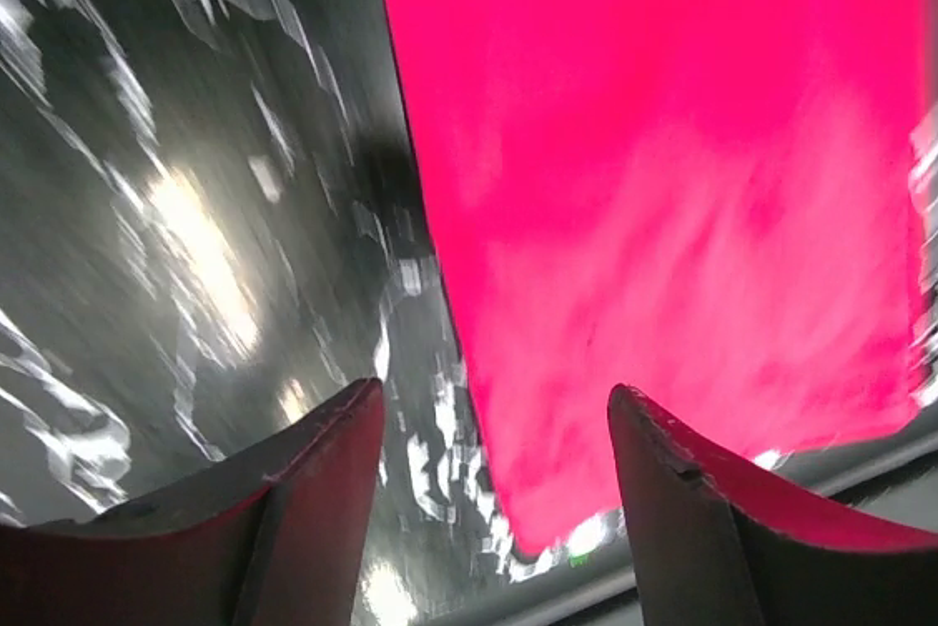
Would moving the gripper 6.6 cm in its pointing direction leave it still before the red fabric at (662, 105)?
yes
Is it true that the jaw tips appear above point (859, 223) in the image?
no
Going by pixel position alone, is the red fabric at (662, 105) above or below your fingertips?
above
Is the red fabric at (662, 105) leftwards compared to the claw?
no
